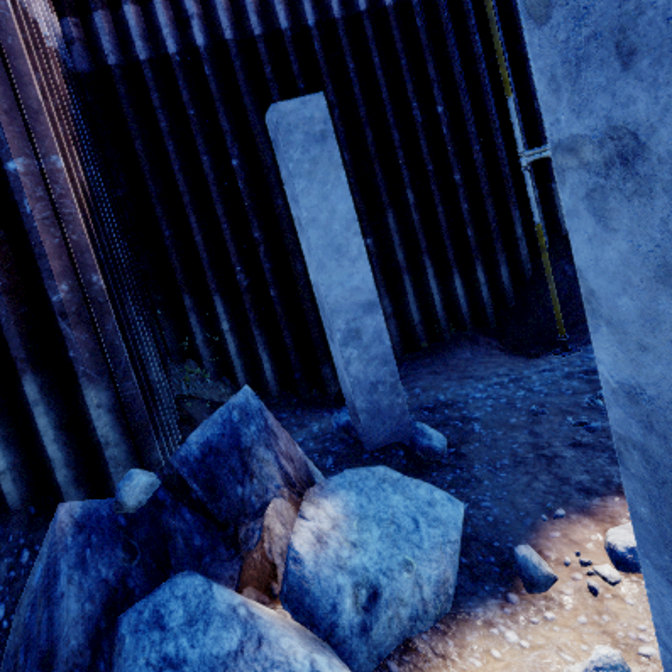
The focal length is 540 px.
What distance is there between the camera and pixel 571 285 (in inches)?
411

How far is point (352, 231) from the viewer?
20.3 feet

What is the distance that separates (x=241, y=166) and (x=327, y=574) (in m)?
7.36

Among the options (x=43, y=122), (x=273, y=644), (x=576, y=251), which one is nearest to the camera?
(x=576, y=251)

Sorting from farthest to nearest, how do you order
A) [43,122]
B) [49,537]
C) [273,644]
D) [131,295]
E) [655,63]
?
[131,295] → [43,122] → [49,537] → [273,644] → [655,63]

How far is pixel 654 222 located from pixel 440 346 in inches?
359

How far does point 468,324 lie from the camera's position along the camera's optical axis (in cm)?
1081

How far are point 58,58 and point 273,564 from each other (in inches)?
288

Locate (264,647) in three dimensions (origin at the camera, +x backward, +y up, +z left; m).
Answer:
(-3.12, -1.67, 0.40)

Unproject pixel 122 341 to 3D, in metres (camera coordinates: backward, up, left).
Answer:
(-5.81, -0.03, 2.33)

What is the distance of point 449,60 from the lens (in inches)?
387

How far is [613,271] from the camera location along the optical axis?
5.72ft

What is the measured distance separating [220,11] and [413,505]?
846 centimetres

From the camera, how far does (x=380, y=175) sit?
9.85 metres

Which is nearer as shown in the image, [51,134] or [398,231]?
[51,134]

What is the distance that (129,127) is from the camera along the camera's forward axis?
28.3 feet

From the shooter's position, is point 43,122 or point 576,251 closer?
point 576,251

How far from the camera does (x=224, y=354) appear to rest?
9.80m

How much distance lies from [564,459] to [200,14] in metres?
8.70

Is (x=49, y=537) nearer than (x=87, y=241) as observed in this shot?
Yes

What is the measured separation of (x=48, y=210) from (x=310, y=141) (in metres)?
2.83

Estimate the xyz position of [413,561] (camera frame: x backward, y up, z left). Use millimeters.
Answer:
(-4018, -1555, -533)

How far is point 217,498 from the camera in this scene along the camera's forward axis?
430cm
